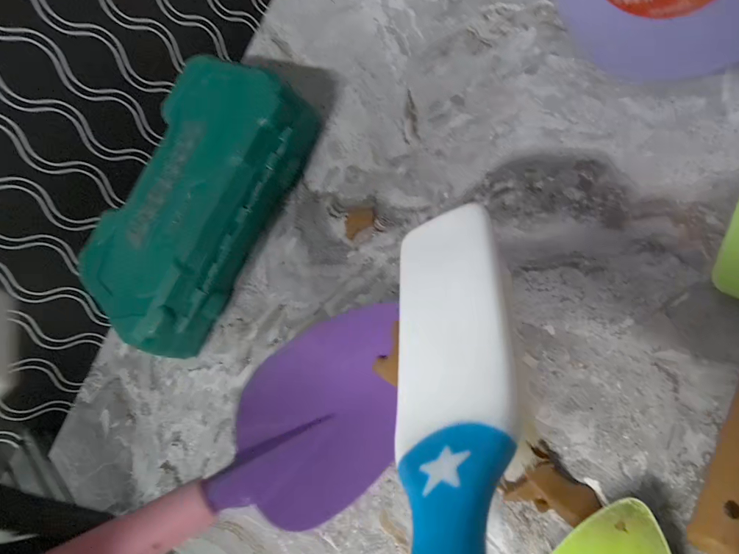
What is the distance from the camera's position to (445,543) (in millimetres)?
88

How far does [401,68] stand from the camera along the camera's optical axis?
423mm

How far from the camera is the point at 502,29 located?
36.6 cm

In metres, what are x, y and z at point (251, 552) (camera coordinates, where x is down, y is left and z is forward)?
(0.176, 0.079, 0.338)

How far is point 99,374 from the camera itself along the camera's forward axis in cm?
55.5

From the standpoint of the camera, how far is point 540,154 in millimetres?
304

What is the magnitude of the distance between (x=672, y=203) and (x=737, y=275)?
0.05m

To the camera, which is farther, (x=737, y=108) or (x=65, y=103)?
(x=65, y=103)

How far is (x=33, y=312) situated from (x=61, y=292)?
0.104ft

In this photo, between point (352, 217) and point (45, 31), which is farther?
point (45, 31)

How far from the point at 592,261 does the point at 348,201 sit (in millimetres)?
206

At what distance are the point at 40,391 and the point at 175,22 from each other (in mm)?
417

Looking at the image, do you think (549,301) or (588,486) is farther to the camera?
(549,301)

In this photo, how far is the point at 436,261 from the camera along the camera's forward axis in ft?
0.52

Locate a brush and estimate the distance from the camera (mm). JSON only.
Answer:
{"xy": [453, 327], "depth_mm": 134}

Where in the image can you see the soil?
(389, 363)

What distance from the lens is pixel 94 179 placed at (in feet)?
1.98

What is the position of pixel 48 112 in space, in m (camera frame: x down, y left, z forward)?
(-0.149, 0.313, 0.566)

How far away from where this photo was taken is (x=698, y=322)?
0.21 metres
